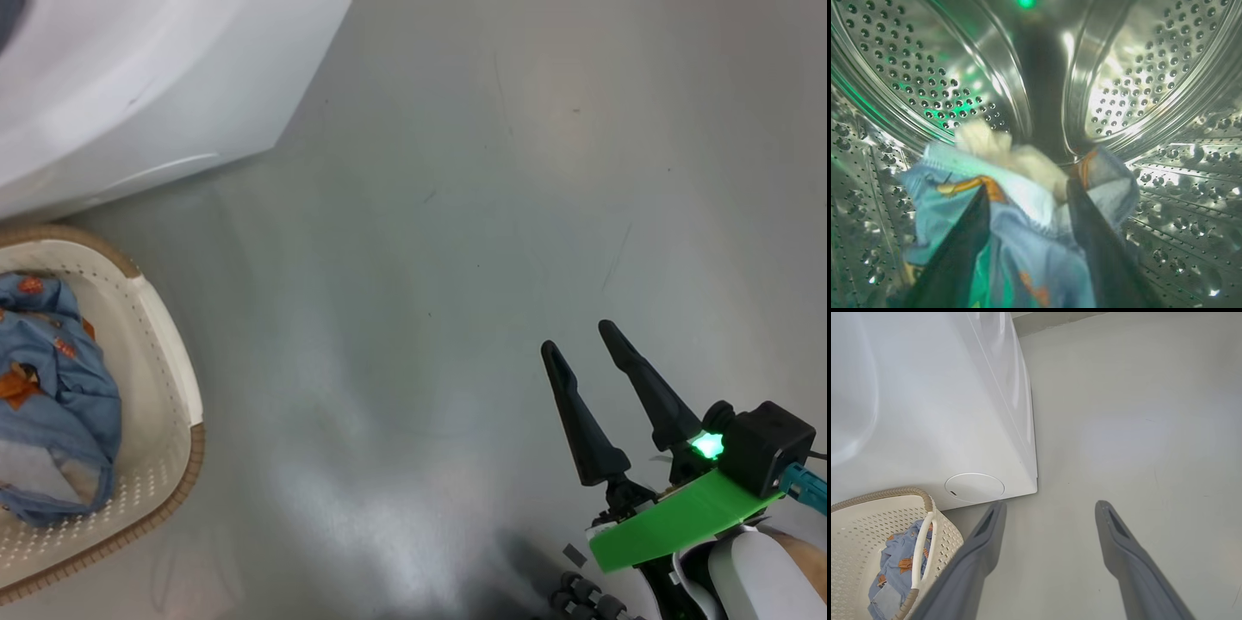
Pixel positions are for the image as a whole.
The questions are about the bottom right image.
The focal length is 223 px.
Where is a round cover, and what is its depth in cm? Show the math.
Location: (974, 488)
Opposite edges: (946, 491), (1003, 483)
Size in the image = √((1003 - 946)² + (491 - 483)²) = 58 px
True size ≈ 10.8 cm
Distance from the camera = focal length × true size / size in the image = 223 × 10.8 / 58 = 41.5 cm
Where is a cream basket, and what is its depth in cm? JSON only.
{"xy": [842, 526], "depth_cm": 41.9}
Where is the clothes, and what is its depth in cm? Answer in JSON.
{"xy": [898, 561], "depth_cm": 40.9}
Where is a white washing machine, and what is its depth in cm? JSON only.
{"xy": [911, 397], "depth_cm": 25.1}
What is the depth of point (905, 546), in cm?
42.2
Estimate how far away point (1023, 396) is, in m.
0.479
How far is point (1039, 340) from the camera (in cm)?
82.1
